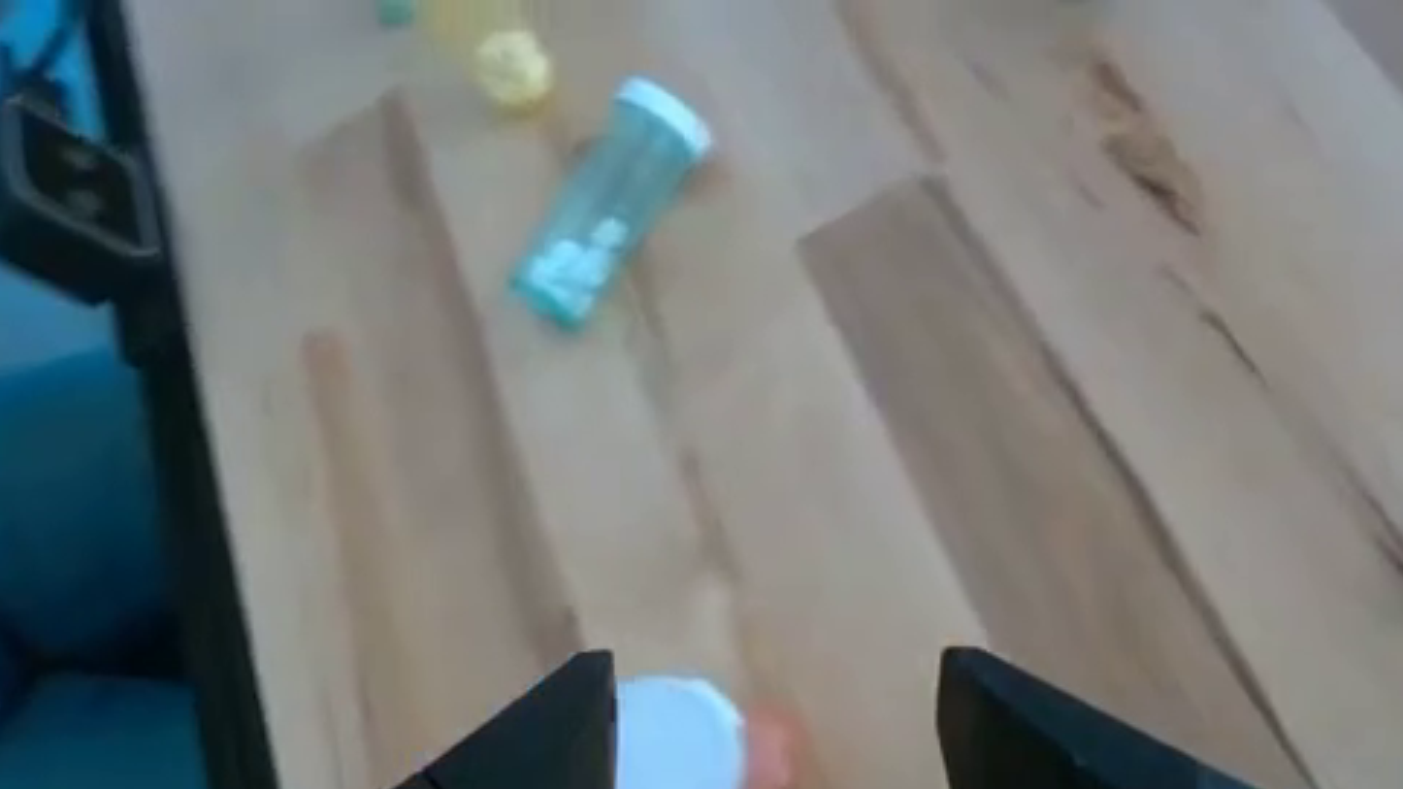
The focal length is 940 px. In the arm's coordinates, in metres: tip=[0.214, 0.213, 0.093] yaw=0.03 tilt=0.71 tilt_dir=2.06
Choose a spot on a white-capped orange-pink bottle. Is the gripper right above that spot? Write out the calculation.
White-capped orange-pink bottle: at (700, 758)
Going straight down, the gripper lands at: (923, 728)
Error right in the picture ≈ -0.027 m
Error up in the picture ≈ -0.007 m
Picture right, in the arm's axes = (cos(yaw), sin(yaw)) = (cos(0.03), sin(0.03)) = (1.000, 0.030)
Picture up, in the arm's axes = (-sin(yaw), cos(yaw)) = (-0.030, 1.000)
Move = error right · picture right + error up · picture up = -0.027 · (1.000, 0.030) + (-0.007) · (-0.030, 1.000) = (-0.027, -0.008) m
New position = tip + move = (0.214, 0.213) + (-0.027, -0.008) = (0.187, 0.205) m
Length of the move = √((-0.027)² + (-0.008)²) = 0.028 m
Lined up (within 0.02 m)? 0.028 ≥ 0.02, so no
